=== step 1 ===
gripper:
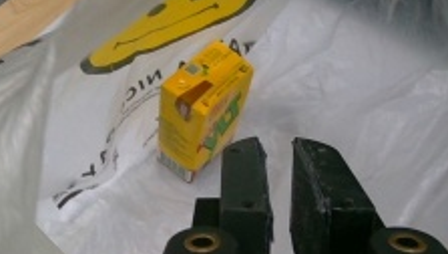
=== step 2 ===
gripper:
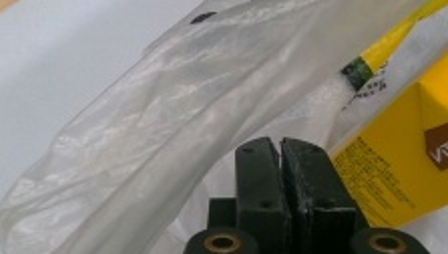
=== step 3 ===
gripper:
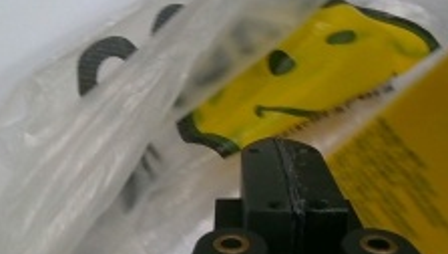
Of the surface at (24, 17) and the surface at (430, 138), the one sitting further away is the surface at (24, 17).
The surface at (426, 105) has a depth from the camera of 0.09m.
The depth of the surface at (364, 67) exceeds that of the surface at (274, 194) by 0.09m.
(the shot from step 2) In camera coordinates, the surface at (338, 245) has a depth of 0.08m.
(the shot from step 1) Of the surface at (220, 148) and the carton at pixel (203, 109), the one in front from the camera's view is the carton at pixel (203, 109).
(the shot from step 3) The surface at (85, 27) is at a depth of 0.18m.
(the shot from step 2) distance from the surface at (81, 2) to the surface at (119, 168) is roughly 0.11m
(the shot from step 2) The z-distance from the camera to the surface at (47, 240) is 0.19m.
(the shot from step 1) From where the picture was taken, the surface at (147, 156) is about 0.40m away.
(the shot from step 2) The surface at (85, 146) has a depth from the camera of 0.21m.
